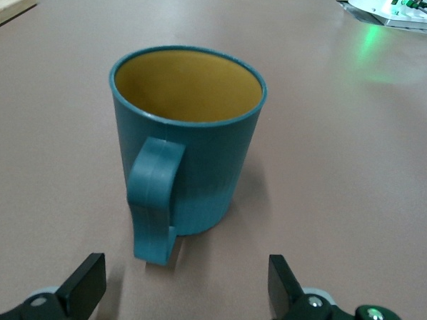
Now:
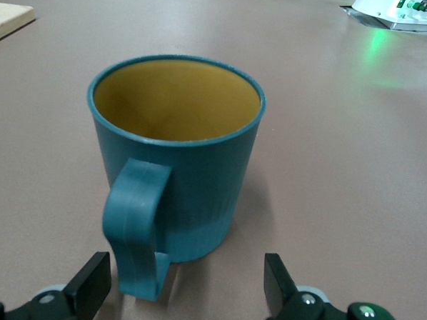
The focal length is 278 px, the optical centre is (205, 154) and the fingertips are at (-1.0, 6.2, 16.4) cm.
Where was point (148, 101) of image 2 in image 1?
[158, 88]
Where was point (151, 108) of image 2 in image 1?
[161, 94]
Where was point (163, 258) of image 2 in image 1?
[171, 229]
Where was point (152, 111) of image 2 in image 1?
[162, 97]
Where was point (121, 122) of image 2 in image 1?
[139, 105]
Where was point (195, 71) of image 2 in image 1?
[202, 62]
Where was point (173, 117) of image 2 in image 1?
[179, 104]
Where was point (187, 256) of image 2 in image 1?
[192, 229]
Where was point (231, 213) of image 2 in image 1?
[231, 193]
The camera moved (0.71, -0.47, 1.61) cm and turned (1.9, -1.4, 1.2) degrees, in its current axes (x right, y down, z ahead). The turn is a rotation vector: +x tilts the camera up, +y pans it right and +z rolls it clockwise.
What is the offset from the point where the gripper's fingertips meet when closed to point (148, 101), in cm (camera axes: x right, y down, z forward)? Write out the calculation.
Match in image 1: (158, 88)
Lens distortion: small
With the camera's turn undone = (158, 88) rotated by (-1.9, 1.4, -1.2) degrees = (164, 99)
Disparity in x = 164 − 148 = 16 px
Pixels from centre = 164 − 205 = -41 px
Depth = (focal length × move right − pixels from centre × move ahead) / disparity = (278 × 0.71 − (-41) × 1.61) / 16 = (197.38 − (-66.01)) / 16 = 263.39 / 16 = 16.5 cm
Right of the camera = (x − centre x) × depth / focal length = (148 − 205) × 16.5 / 278 = -3.4 cm
Down from the camera = (y − centre y) × depth / focal length = (101 − 154) × 16.5 / 278 = -3.1 cm
Offset = (right, down, depth) − fingertips = (-3.4, -3.1, 16.5) − (-1.0, 6.2, 16.4) = (-2.4, -9.3, 0.1) cm
Between the fingers? no
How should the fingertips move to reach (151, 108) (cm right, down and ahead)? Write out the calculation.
Match in image 1: (161, 94)
Lens distortion: small
With the camera's turn undone = (161, 94) rotated by (-1.9, 1.4, -1.2) degrees = (167, 105)
Disparity in x = 167 − 151 = 16 px
Pixels from centre = 167 − 205 = -38 px
Depth = (focal length × move right − pixels from centre × move ahead) / disparity = (278 × 0.71 − (-38) × 1.61) / 16 = (197.38 − (-61.18)) / 16 = 258.56 / 16 = 16.2 cm
Right of the camera = (x − centre x) × depth / focal length = (151 − 205) × 16.2 / 278 = -3.1 cm
Down from the camera = (y − centre y) × depth / focal length = (108 − 154) × 16.2 / 278 = -2.7 cm
Offset = (right, down, depth) − fingertips = (-3.1, -2.7, 16.2) − (-1.0, 6.2, 16.4) = (-2.1, -8.9, -0.2) cm
Between the fingers? no
